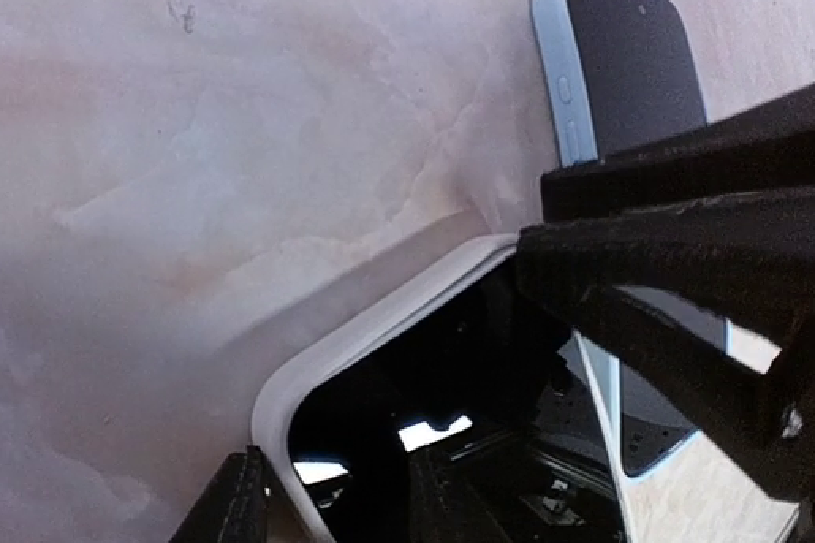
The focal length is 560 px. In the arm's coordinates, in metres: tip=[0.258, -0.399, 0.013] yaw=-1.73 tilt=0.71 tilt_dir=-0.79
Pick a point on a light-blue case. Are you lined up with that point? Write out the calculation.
Light-blue case: pixel (632, 56)
Where the gripper would land if lowered straight down: (333, 473)
Error right in the image ≈ 0.100 m
Error up in the image ≈ 0.096 m
Image right, in the arm's axes = (cos(yaw), sin(yaw)) = (cos(-1.73), sin(-1.73)) = (-0.159, -0.987)
Image up, in the arm's axes = (-sin(yaw), cos(yaw)) = (0.987, -0.159)
Move = error right × image right + error up × image up = 0.100 × (-0.159, -0.987) + 0.096 × (0.987, -0.159) = (0.079, -0.114) m
Goal = tip + move = (0.258, -0.399) + (0.079, -0.114) = (0.337, -0.513) m
Length of the move = √(0.079² + (-0.114)²) = 0.139 m
Lined up (within 0.02 m)? 0.139 ≥ 0.02, so no
